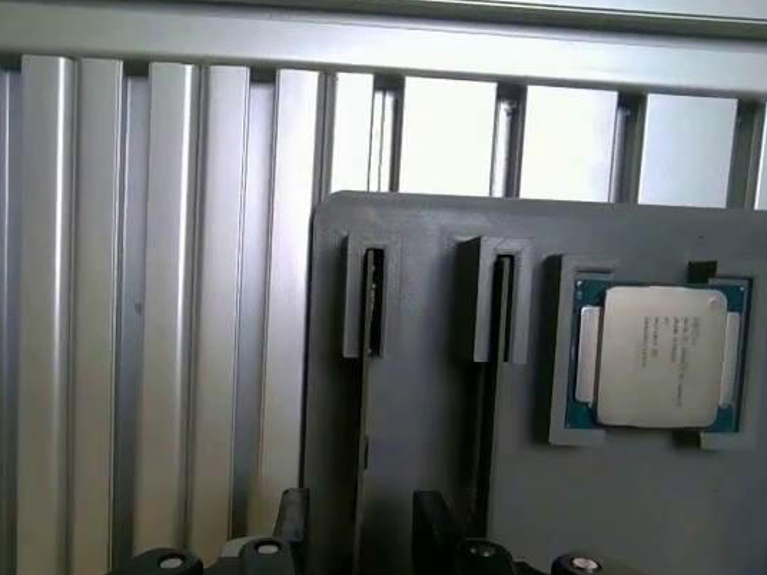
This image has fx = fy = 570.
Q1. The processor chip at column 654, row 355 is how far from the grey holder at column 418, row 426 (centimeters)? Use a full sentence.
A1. The grey holder at column 418, row 426 and the processor chip at column 654, row 355 sit about 7.3cm from each other.

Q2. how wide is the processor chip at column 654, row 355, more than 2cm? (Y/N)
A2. Y.

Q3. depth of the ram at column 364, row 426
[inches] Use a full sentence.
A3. Seen from the camera, the ram at column 364, row 426 lies at a depth of 6.7in.

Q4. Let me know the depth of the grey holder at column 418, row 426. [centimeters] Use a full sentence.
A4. The depth of the grey holder at column 418, row 426 is 18.0cm.

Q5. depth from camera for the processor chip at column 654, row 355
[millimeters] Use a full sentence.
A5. The processor chip at column 654, row 355 appears at a camera distance of 165mm.

